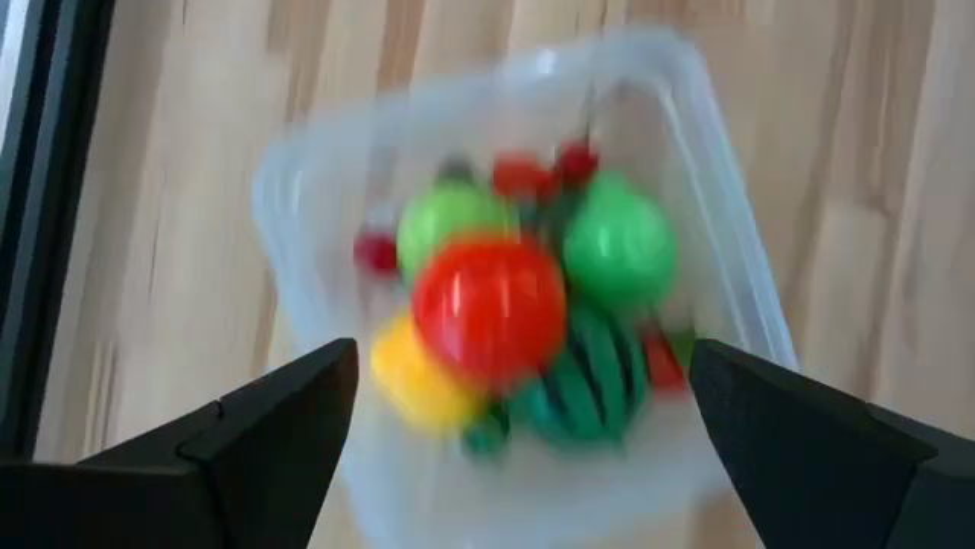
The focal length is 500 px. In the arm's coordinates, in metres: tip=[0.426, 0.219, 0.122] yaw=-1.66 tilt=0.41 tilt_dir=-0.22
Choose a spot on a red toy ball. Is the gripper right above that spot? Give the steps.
Red toy ball: at (489, 292)
Where the gripper would land: (511, 344)
Offset right in the image ≈ -0.008 m
Offset up in the image ≈ 0.018 m
Image right, in the arm's axes = (cos(yaw), sin(yaw)) = (cos(-1.66), sin(-1.66)) = (-0.089, -0.996)
Image up, in the arm's axes = (-sin(yaw), cos(yaw)) = (0.996, -0.089)
Move = offset right * image right + offset up * image up = -0.008 * (-0.089, -0.996) + 0.018 * (0.996, -0.089) = (0.019, 0.006) m
Goal = tip + move = (0.426, 0.219) + (0.019, 0.006) = (0.445, 0.225) m
Length of the move = sqrt(0.019^2 + 0.006^2) = 0.01992 m
Lined up (within 0.02 m)? 0.01992 < 0.02, so yes
